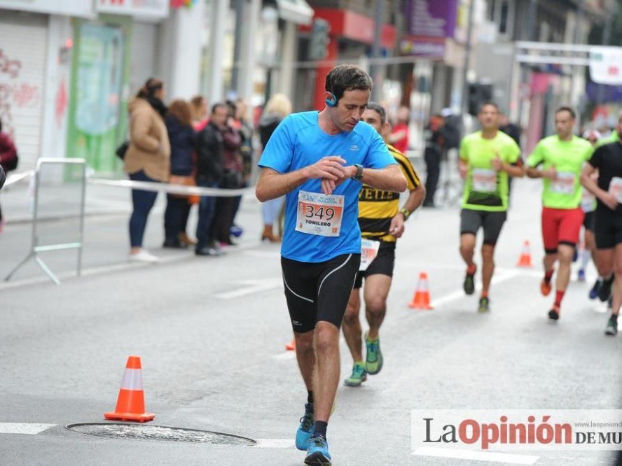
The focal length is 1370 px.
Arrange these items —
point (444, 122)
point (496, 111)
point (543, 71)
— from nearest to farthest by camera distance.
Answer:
point (496, 111) < point (444, 122) < point (543, 71)

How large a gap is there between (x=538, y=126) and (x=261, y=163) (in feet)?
220

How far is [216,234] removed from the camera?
664 inches

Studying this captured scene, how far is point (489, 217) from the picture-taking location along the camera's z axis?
1284 centimetres

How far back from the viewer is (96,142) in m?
26.8

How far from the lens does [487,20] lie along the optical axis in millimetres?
57951

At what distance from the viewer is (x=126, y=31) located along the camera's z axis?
1098 inches

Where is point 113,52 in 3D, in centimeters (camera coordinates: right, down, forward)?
(-397, -362, 2750)

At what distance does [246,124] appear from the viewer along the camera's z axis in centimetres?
1815

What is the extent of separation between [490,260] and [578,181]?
111 centimetres

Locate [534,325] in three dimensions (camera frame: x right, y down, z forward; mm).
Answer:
(2001, 830, 12197)

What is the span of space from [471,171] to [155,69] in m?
17.6

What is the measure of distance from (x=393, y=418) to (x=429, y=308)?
5.16m

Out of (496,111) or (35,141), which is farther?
(35,141)

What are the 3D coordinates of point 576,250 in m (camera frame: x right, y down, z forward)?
(3.50, 0.23, 17.95)

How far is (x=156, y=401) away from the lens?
7878 millimetres

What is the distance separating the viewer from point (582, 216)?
42.5ft

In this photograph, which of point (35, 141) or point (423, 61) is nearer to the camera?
point (35, 141)

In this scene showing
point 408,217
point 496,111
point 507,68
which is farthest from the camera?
point 507,68

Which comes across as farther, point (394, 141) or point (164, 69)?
point (164, 69)

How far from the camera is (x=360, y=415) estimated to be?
25.6 feet

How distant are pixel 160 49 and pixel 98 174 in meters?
3.94

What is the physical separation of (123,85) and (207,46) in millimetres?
4179
